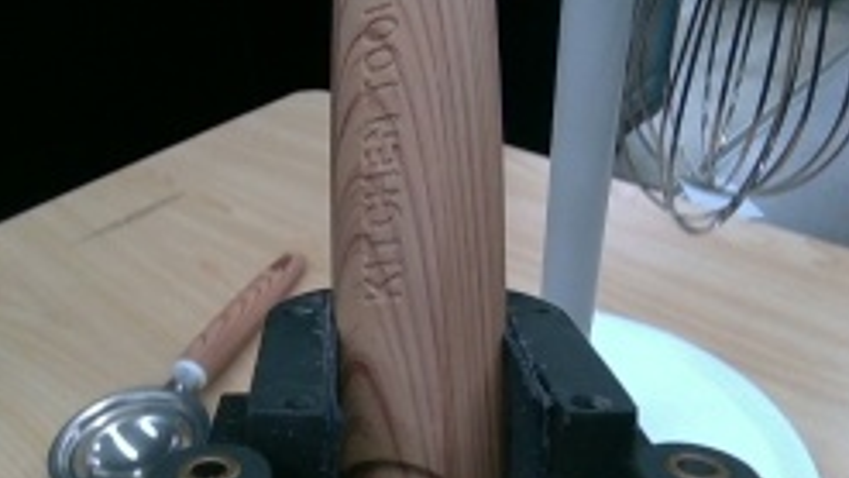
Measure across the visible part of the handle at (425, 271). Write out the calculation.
Actual size ≈ 2.1 cm
Edge pixels: (335, 271), (503, 271)
Size in the image = 503 − 335 = 168 px
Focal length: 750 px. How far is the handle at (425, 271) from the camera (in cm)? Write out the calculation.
Depth = focal length × actual size ÷ size in the image = 750 × 2.1 ÷ 168 = 9.4 cm
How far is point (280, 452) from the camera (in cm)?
7.6
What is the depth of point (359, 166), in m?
0.095
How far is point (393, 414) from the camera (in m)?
0.090
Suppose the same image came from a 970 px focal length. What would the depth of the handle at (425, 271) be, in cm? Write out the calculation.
Depth = focal length × actual size ÷ size in the image = 970 × 2.1 ÷ 168 = 12.1 cm
